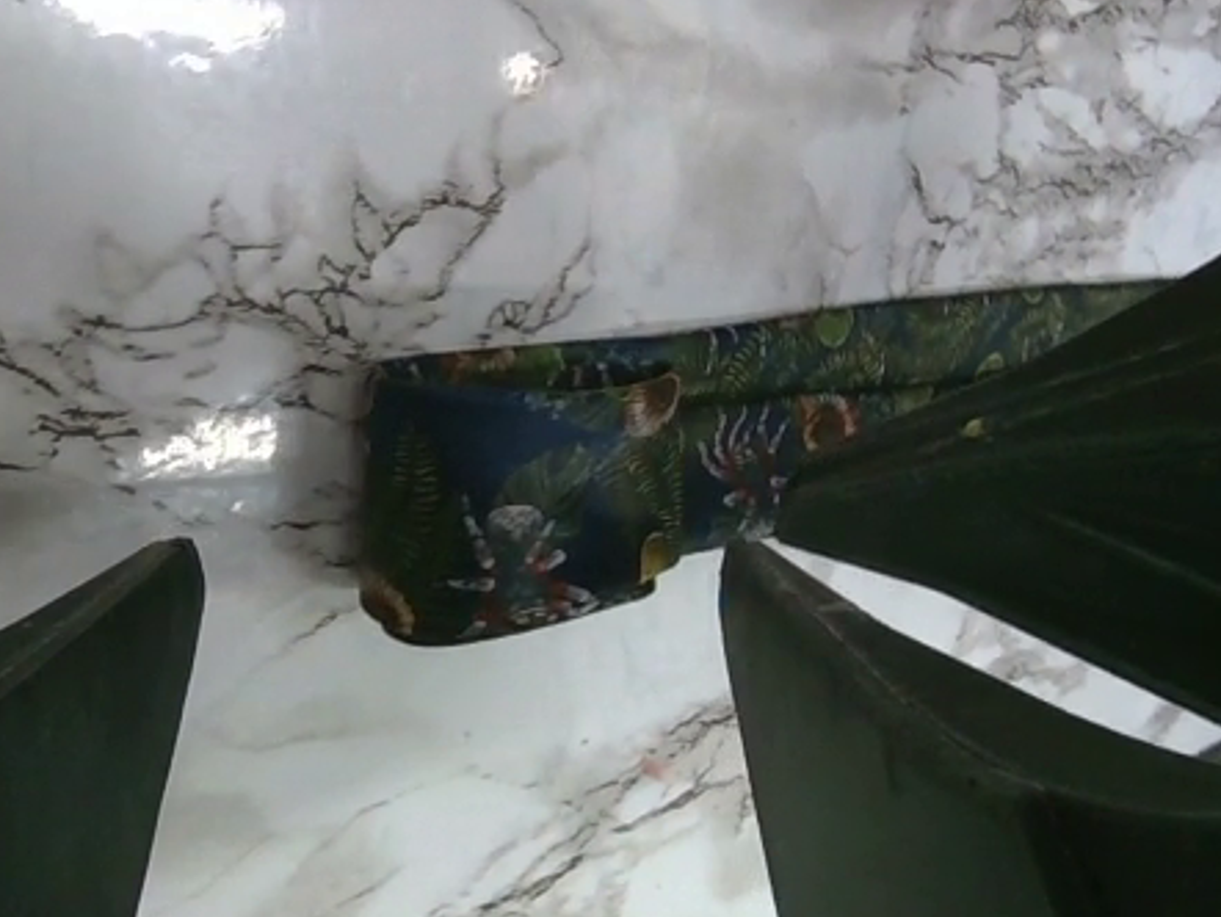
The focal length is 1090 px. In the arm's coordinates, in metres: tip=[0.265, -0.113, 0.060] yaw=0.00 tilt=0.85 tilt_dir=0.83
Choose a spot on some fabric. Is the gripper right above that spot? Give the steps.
Fabric: pixel (542, 476)
Going straight down, the gripper lands at: (294, 475)
Error right in the picture ≈ 0.027 m
Error up in the picture ≈ 0.003 m
Picture right, in the arm's axes = (cos(yaw), sin(yaw)) = (cos(0.00), sin(0.00)) = (1.000, 0.000)
Picture up, in the arm's axes = (-sin(yaw), cos(yaw)) = (0.000, 1.000)
Move = error right · picture right + error up · picture up = 0.027 · (1.000, 0.000) + 0.003 · (0.000, 1.000) = (0.027, 0.003) m
Target = tip + move = (0.265, -0.113) + (0.027, 0.003) = (0.292, -0.110) m
Distance to move = √(0.027² + 0.003²) = 0.027 m
Lined up (within 0.02 m)? 0.027 ≥ 0.02, so no
